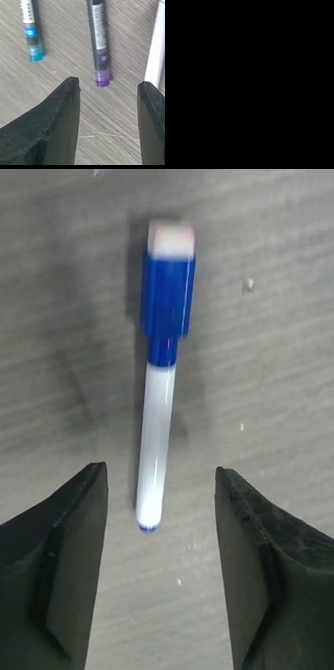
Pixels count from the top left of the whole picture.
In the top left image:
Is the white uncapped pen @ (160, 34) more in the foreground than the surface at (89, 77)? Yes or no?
yes

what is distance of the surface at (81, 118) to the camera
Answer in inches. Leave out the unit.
10.1

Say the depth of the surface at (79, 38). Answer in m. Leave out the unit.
0.221

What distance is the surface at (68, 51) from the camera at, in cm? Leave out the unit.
23.0

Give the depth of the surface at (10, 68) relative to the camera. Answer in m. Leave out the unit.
0.261

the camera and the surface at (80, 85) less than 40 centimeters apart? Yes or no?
yes

